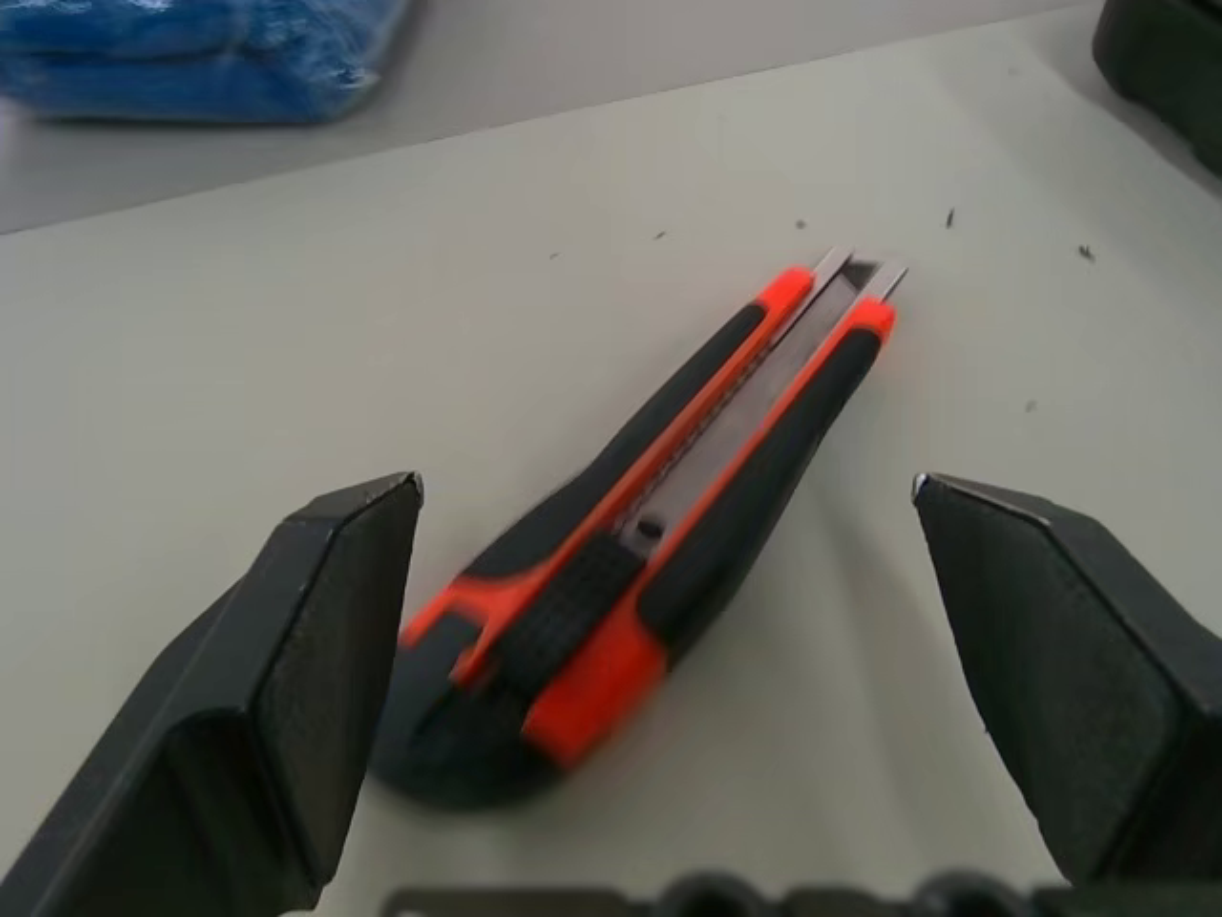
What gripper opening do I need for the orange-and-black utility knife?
35 millimetres
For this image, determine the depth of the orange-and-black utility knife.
118 millimetres
